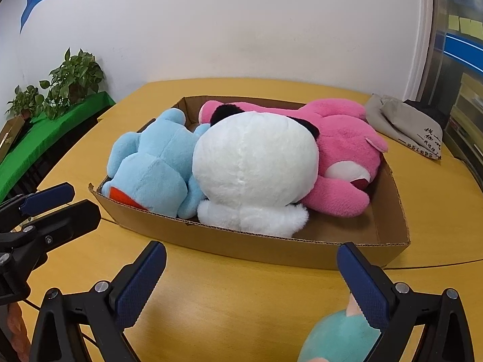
To separate the white round plush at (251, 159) from the blue plush toy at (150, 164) by inserting the gripper between them, on which side of the white round plush does it enter in the image, left or right? Answer: left
If someone at the camera is told to take the leftmost of the two, which do they pick, the pink plush bear or the white round plush? Answer: the white round plush
If a vertical line swept across the image from left to right, which would it hit last: the pink plush bear or the blue plush toy? Answer: the pink plush bear
